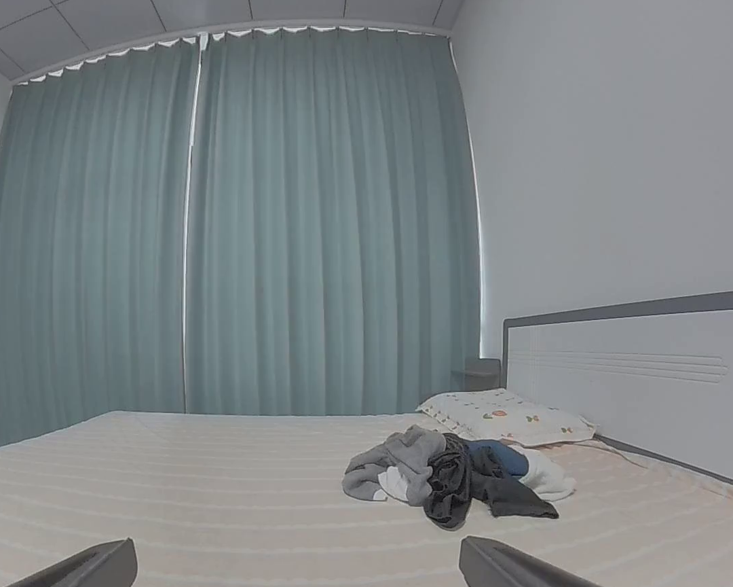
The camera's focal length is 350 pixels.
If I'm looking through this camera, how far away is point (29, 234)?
168.4 cm or so.
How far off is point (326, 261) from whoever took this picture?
Somewhere near 196.4 cm.
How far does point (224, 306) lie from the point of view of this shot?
Point (224, 306) sits about 182.8 cm away.
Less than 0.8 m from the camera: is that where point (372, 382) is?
No.
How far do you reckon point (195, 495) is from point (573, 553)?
Straight line: 70.4 cm.
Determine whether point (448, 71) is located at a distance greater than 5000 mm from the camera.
No.
